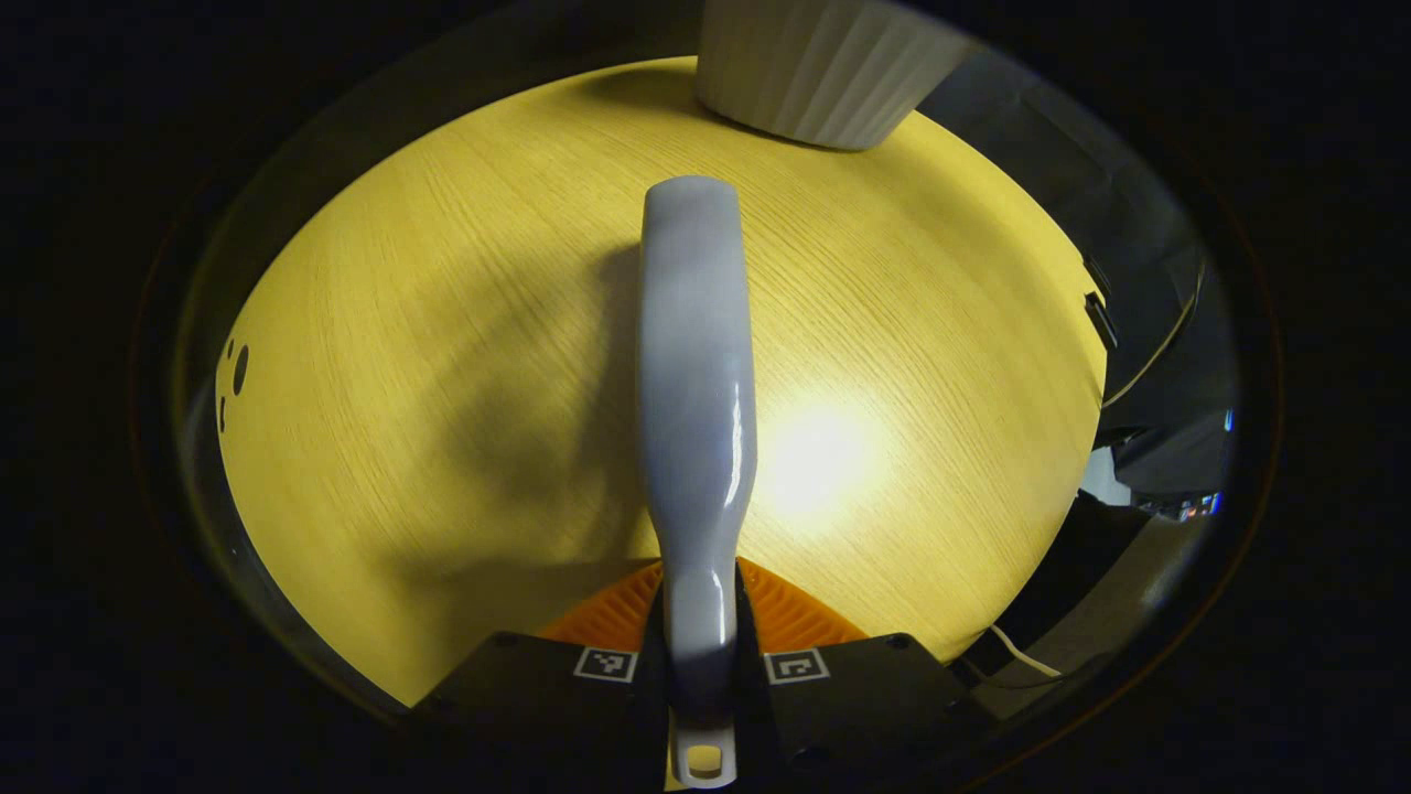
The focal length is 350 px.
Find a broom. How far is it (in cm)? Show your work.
Position in the image: (693, 397)
Edges: (645, 484), (753, 480)
Span in pixels = √((753 - 645)² + (484 - 480)²) = 108 px
Physical span ≈ 3.1 cm
Depth = focal length · physical span / span in pixels = 350 · 3.1 / 108 = 10.0 cm
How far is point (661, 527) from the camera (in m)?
0.095
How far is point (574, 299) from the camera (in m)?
0.141
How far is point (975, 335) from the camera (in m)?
0.175
